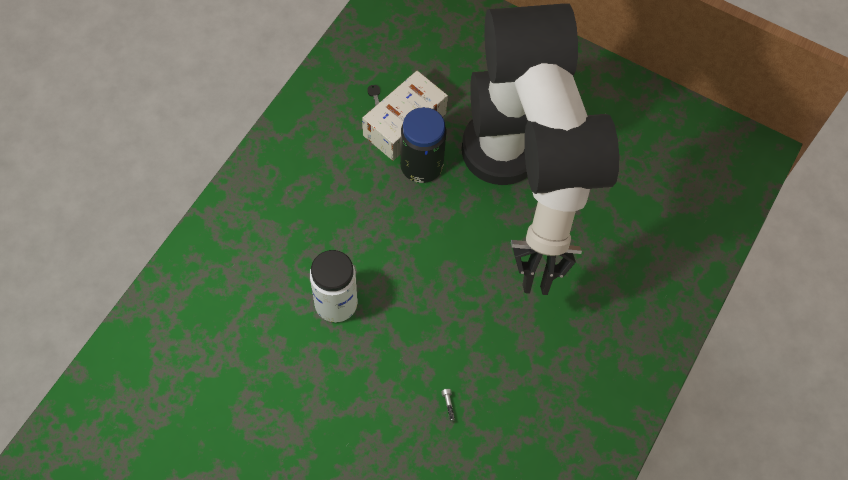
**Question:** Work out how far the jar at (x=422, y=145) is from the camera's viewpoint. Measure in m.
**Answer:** From the viewpoint of this photo, the jar at (x=422, y=145) is 1.7m away.

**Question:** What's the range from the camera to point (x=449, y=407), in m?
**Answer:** The distance between the lens and point (x=449, y=407) is 1.6m.

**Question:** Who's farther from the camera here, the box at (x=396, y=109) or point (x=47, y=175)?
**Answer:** Of the box at (x=396, y=109) and point (x=47, y=175), the more remote from the camera is point (x=47, y=175).

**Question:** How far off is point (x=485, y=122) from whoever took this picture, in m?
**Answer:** Relative to the camera, point (x=485, y=122) sits at a depth of 1.6m.

